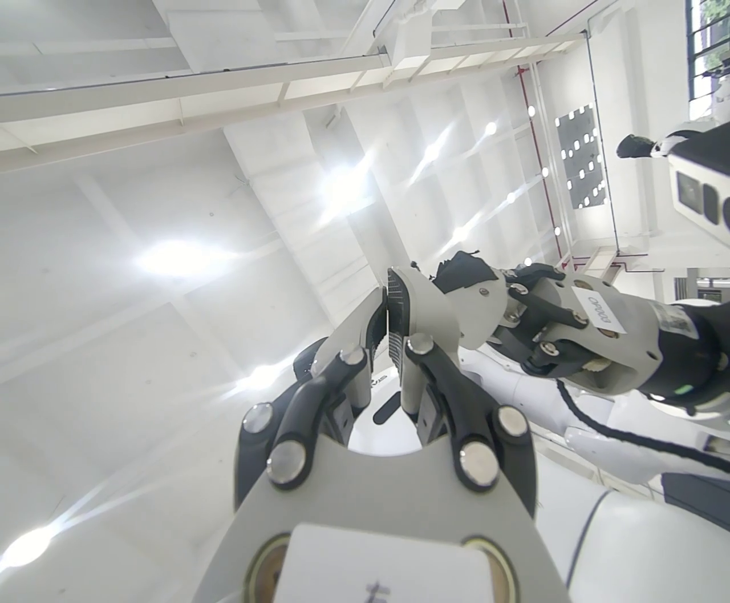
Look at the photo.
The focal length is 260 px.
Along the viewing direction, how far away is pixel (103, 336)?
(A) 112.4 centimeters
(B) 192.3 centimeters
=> B
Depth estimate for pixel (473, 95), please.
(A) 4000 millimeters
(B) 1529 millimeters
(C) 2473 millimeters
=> A
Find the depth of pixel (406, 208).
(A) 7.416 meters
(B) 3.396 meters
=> B
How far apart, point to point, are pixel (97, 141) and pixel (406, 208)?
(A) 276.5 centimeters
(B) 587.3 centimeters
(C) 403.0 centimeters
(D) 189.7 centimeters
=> A
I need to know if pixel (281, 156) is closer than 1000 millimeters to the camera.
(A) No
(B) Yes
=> A
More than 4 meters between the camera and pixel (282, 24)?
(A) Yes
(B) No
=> B
